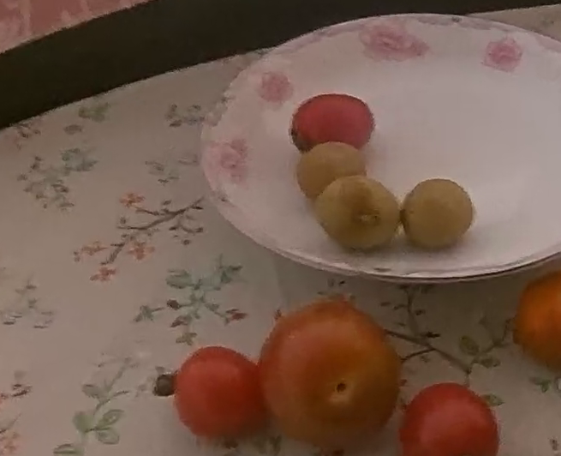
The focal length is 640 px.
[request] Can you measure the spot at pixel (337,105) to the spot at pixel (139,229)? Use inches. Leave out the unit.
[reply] 4.0
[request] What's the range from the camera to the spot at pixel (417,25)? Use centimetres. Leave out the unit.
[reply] 31.8
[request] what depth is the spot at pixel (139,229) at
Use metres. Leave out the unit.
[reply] 0.280
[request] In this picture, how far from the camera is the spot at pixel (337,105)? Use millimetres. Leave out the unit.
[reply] 267
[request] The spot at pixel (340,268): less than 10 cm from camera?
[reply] no
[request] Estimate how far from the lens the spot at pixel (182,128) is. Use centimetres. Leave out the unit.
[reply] 33.3
